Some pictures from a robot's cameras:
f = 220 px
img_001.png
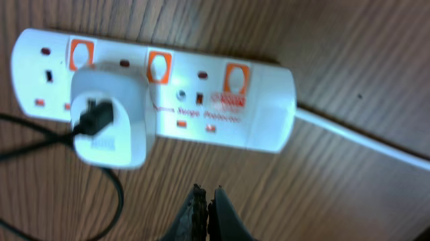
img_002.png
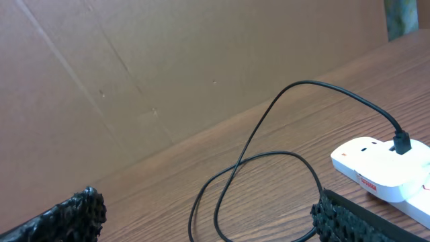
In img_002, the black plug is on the right.
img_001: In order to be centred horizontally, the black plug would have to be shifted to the right.
